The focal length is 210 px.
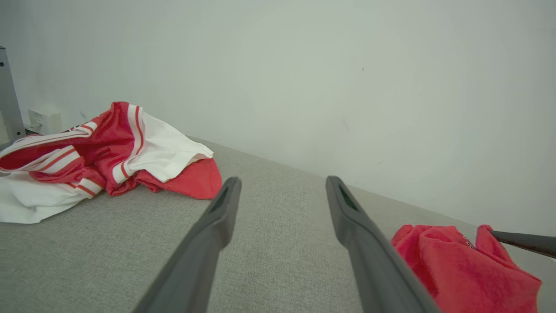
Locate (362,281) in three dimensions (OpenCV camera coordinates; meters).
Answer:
(0.026, 0.039, 0.064)

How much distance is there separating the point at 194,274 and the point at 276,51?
0.61m

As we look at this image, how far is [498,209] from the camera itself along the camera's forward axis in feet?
2.38

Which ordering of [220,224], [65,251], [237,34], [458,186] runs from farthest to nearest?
[458,186]
[237,34]
[65,251]
[220,224]

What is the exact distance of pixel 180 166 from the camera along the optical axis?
0.899ft

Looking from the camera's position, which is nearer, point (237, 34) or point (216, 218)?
point (216, 218)

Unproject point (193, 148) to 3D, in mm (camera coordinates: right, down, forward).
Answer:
(-118, -2, 308)

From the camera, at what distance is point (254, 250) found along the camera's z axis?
227 mm

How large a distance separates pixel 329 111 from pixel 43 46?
916mm

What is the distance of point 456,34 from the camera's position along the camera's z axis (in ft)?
1.77

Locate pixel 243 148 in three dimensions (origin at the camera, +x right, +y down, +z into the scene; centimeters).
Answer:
(-11.2, -0.6, 71.6)

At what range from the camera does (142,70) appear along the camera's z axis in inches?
25.34

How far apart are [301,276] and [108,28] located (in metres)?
0.80

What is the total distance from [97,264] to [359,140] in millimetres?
656

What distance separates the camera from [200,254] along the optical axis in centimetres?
6.6

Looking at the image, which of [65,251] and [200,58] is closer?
[65,251]

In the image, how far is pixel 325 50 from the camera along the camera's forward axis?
0.58m

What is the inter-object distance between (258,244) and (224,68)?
0.53 metres

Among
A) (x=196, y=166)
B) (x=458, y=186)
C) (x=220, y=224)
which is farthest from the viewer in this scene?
(x=458, y=186)

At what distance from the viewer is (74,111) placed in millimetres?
722

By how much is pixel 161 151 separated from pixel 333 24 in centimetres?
52.6

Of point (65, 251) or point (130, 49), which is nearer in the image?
point (65, 251)

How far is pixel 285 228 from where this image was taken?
269 mm
